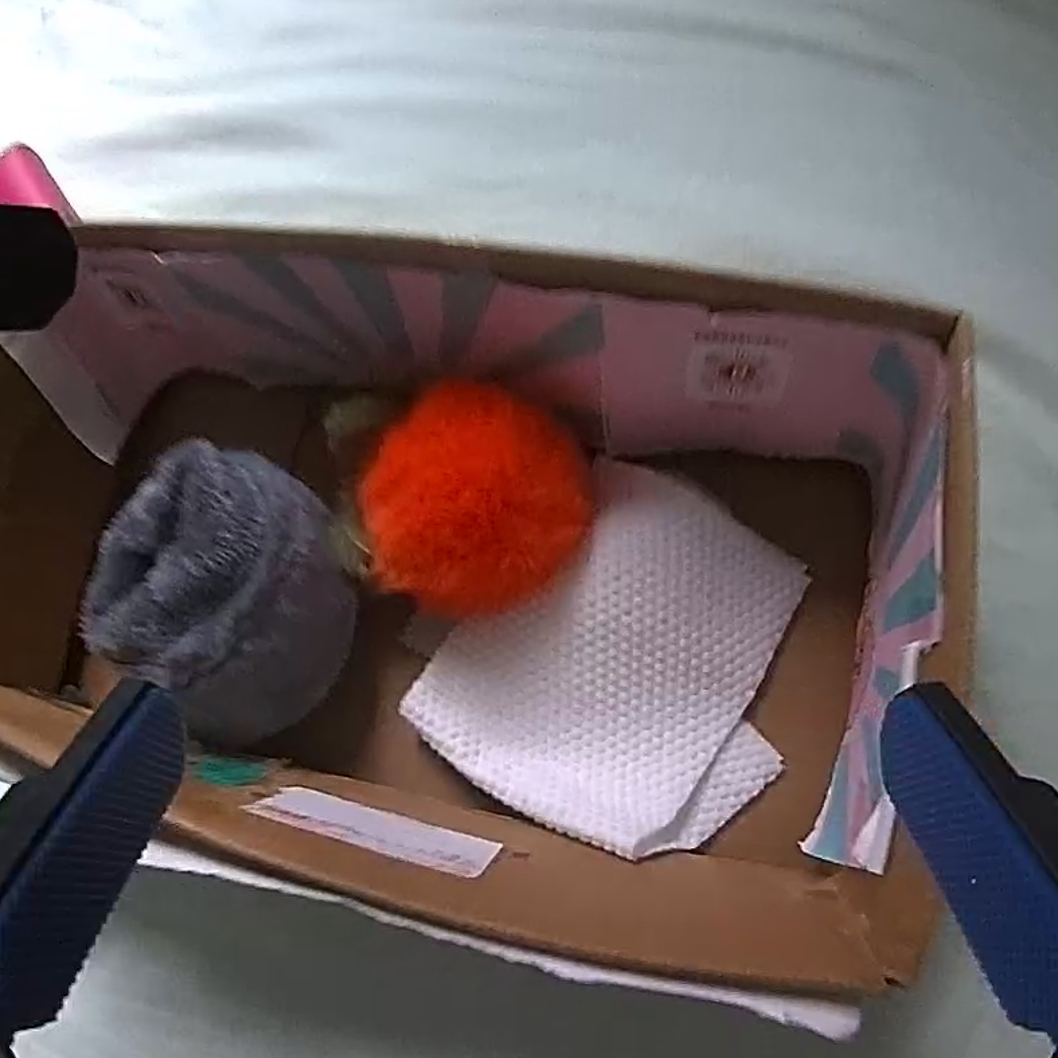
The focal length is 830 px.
(1) Pick the rolled grey fuzzy sock as your reference: is the open cardboard box at x=660, y=906 to the left or to the right in the frame?
Solution: right
(2) Which vertical direction in the frame gets the orange pompom toy over to the white textured cloth at x=620, y=680?
Solution: down
(3) Would the robot find the orange pompom toy narrow enough for its fingers, which open to 10 centimetres? Yes or no?
Solution: yes
(4) For reaching the open cardboard box at x=660, y=906, does the white textured cloth at x=620, y=680 go up or down in the picture?
Solution: down
(5) To drag the open cardboard box at x=660, y=906 across to the rolled grey fuzzy sock, does it go up or down in the image?
Solution: up
(6) State whether the white textured cloth at x=620, y=680 lies to the right or left of the rolled grey fuzzy sock as seen in the image.
Solution: right
(7) In terms of the image's left and right, which way does the orange pompom toy go to reach the open cardboard box at x=660, y=906?
Solution: right
